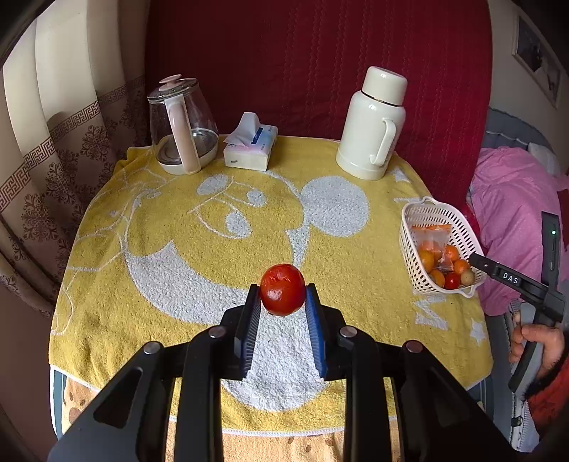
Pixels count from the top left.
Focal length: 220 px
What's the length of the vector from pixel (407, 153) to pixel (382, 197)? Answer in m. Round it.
0.65 metres.
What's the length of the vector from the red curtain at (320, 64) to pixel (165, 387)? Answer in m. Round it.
0.98 metres.
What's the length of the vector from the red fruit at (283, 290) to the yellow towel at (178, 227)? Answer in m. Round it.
0.29 metres.
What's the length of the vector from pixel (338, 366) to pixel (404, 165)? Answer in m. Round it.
0.59 metres.
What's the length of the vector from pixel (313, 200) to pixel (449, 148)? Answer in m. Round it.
0.96 metres.
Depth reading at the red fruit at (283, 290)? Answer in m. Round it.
0.11 metres.
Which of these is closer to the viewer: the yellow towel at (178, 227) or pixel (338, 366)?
Pixel (338, 366).
